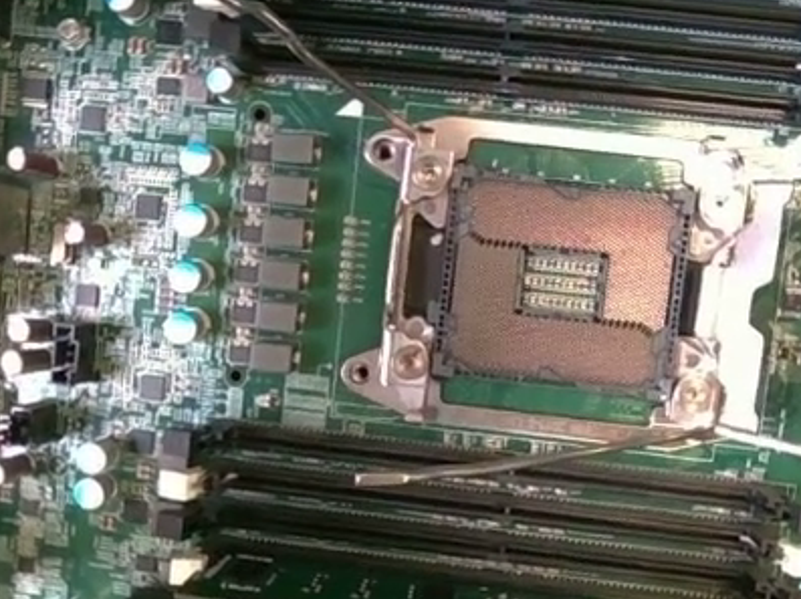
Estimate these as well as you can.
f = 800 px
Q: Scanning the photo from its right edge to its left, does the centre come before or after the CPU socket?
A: after
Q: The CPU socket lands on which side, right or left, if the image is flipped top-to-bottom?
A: right
